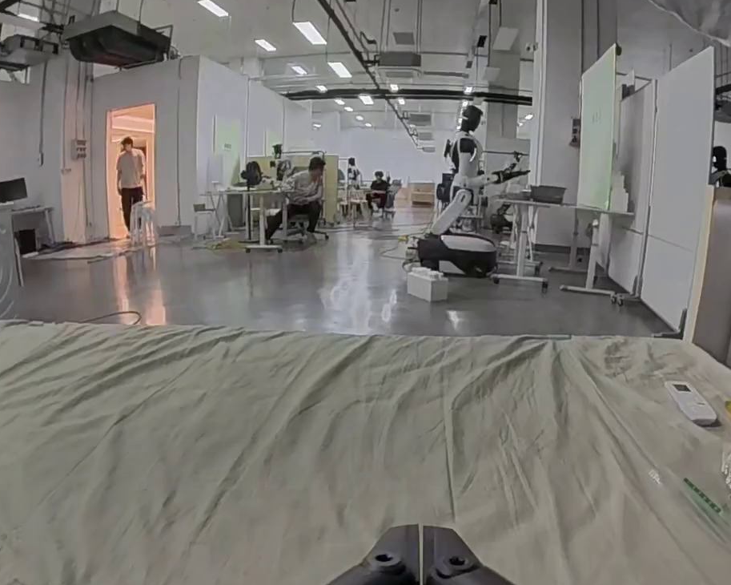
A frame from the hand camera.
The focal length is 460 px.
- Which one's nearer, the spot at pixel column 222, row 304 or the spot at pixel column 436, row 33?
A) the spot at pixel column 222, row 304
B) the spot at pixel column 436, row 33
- A)
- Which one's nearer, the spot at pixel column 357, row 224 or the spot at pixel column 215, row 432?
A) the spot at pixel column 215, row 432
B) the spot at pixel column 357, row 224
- A)
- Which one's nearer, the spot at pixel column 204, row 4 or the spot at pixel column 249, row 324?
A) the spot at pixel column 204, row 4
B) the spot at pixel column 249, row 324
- B)
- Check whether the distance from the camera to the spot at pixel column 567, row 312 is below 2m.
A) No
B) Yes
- A)
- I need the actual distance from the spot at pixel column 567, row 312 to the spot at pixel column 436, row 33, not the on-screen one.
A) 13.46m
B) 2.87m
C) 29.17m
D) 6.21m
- D)
